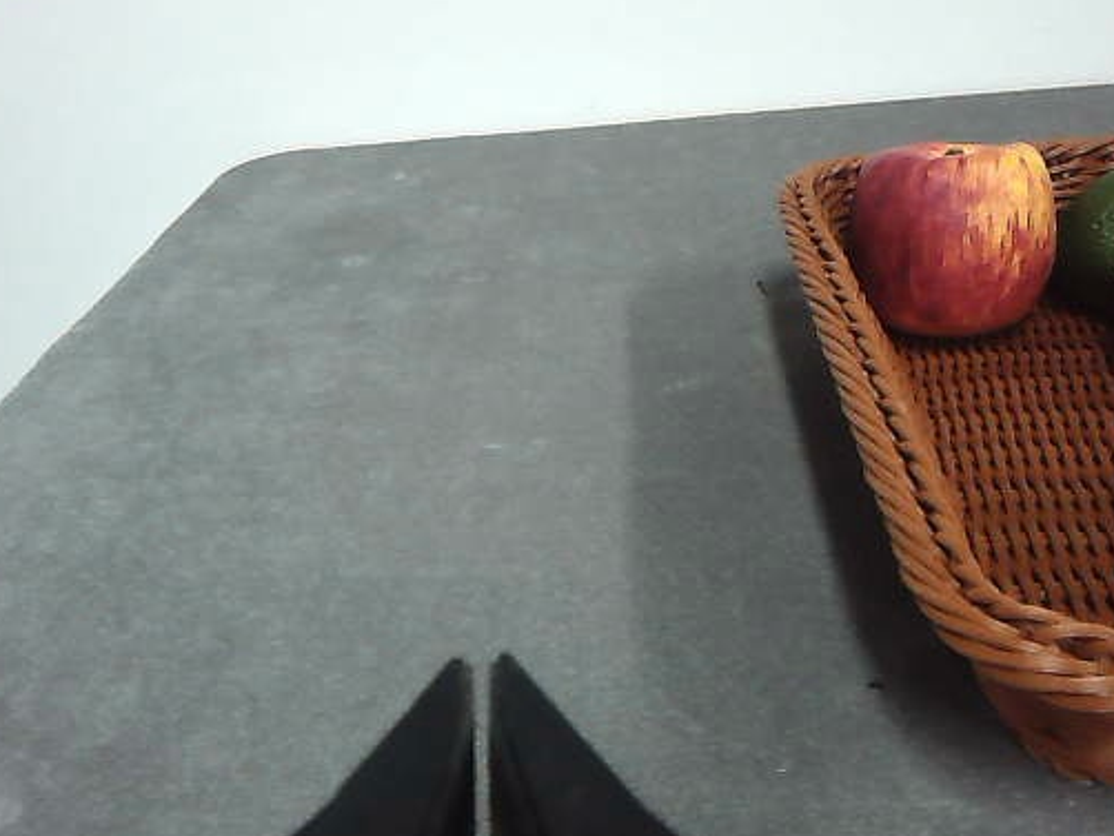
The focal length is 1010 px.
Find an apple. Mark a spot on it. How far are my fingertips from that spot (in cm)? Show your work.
Where the fingertips would meet: at (490, 686), depth ~ 12.3 cm
Apple: at (950, 220), depth ~ 34.4 cm
Forward = object depth - fingertip depth = 34.4 - 12.3 = 22.1 cm
Right of the fingertips ~ 15.8 cm
Down from the fingertips ~ -10.6 cm
Distance = sqrt(forward**2 + right**2 + down**2) = sqrt(22.1**2 + 15.8**2 + (-10.6)**2) = 29.2 cm
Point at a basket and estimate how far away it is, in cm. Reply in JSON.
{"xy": [1010, 444], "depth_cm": 32.4}
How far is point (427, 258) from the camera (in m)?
0.540
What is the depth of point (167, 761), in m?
0.268
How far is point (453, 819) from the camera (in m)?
0.097
